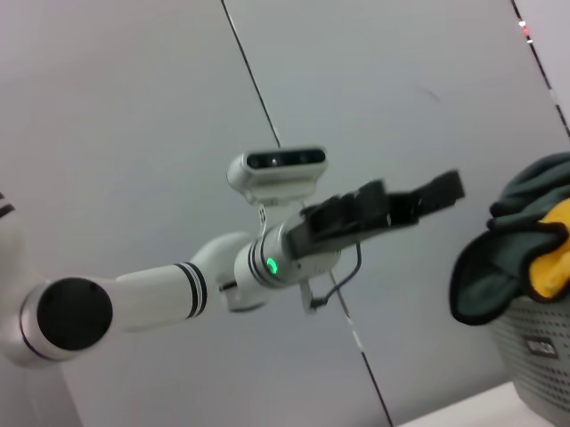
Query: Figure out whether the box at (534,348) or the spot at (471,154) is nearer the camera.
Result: box at (534,348)
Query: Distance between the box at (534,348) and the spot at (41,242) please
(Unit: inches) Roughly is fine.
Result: 25
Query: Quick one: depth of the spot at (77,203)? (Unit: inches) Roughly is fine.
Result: 29
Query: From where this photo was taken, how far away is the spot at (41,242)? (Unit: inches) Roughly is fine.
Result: 29
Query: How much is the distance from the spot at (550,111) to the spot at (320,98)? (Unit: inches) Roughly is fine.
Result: 13
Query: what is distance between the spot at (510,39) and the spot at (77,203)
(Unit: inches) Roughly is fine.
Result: 26
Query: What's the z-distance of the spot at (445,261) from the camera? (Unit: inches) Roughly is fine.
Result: 30
